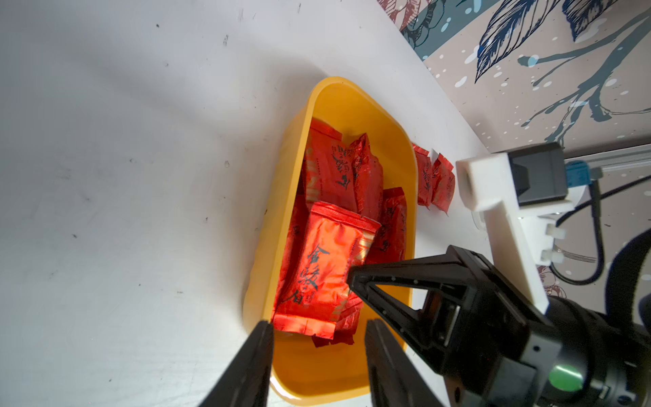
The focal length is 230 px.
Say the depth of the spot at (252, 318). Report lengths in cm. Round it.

16cm.

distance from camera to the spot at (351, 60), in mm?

325mm.

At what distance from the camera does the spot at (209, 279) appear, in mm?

181mm.

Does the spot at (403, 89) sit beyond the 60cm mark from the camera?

No.

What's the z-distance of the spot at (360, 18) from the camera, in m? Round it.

0.35m.

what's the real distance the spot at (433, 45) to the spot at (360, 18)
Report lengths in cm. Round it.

23cm.

